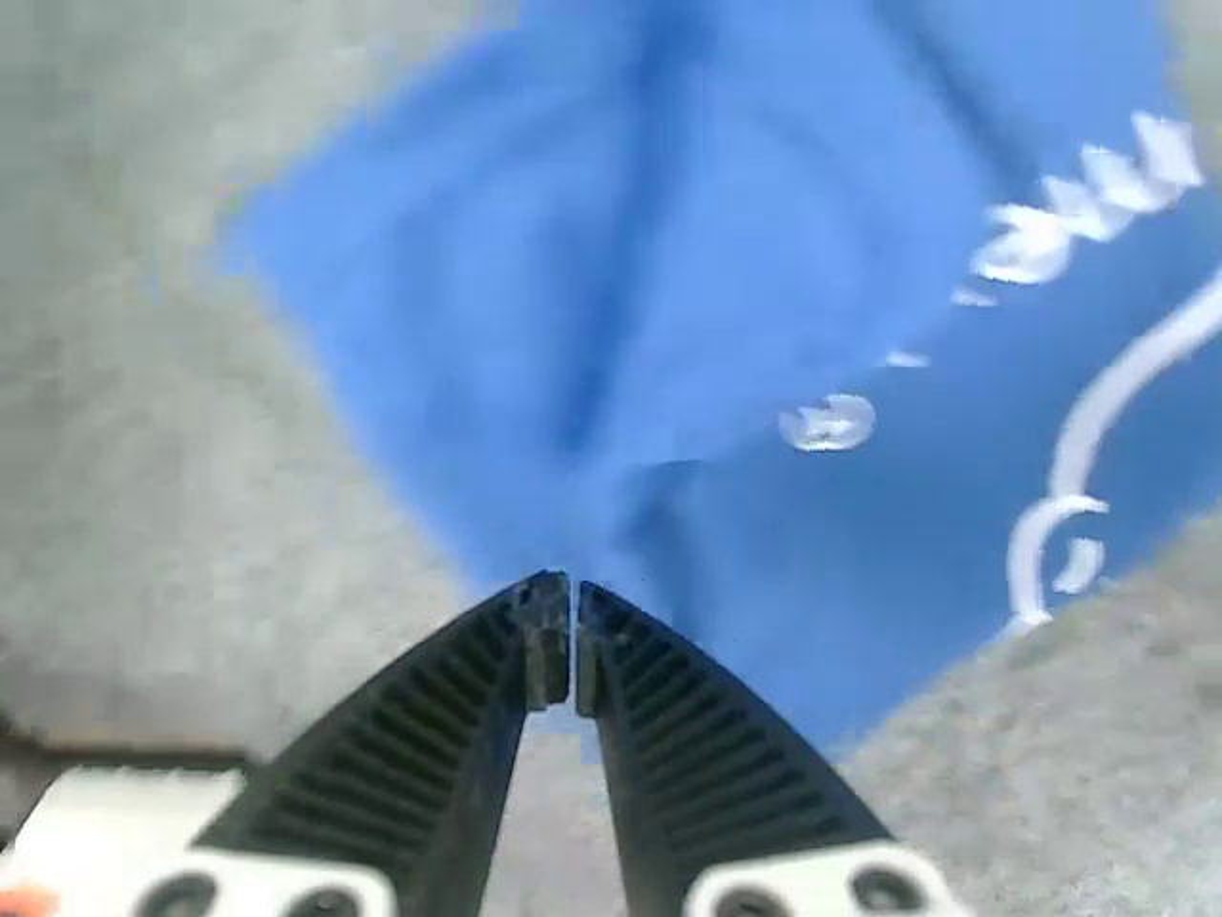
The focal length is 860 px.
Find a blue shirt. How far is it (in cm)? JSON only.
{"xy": [764, 344], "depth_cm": 18.0}
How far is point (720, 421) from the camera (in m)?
0.188
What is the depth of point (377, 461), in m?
0.201
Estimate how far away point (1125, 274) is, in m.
0.169
